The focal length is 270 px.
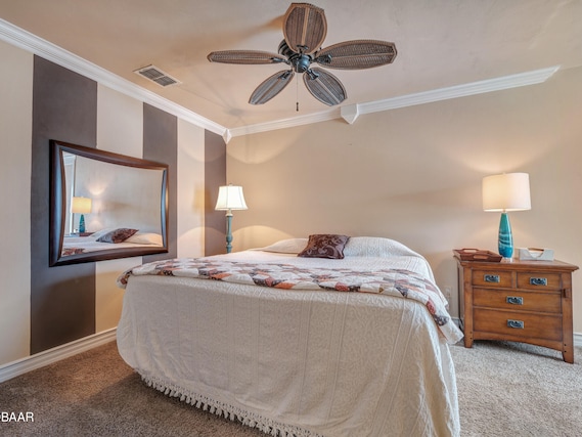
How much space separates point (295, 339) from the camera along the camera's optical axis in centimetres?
125

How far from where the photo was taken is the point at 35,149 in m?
1.90

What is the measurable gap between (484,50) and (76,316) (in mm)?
3911

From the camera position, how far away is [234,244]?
3.87m

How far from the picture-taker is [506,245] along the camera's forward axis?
2.38m

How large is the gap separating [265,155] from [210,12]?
2.04m

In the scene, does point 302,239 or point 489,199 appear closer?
point 489,199

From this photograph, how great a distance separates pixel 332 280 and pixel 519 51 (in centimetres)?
246

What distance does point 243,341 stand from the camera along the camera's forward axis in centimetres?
136

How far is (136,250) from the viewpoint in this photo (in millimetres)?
2627

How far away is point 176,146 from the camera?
312 centimetres

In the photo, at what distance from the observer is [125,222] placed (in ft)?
8.39

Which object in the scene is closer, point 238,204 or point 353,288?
point 353,288

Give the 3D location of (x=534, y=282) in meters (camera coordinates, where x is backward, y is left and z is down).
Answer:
(-2.20, -1.88, 0.50)

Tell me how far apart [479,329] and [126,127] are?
364 cm

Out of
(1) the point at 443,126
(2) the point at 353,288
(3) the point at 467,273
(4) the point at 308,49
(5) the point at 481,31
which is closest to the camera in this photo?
(2) the point at 353,288

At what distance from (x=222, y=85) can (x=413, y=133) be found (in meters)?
2.06

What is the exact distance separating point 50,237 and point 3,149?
2.18ft

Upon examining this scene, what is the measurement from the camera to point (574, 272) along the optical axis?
2.50m

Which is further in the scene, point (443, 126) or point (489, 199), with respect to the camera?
point (443, 126)

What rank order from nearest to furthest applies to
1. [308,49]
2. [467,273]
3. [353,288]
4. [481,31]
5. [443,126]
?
[353,288] < [308,49] < [481,31] < [467,273] < [443,126]

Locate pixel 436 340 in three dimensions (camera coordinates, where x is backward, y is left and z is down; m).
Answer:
(-1.08, -0.56, 0.47)

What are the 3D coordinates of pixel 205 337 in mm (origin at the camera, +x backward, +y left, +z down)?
(-1457, 473, 647)
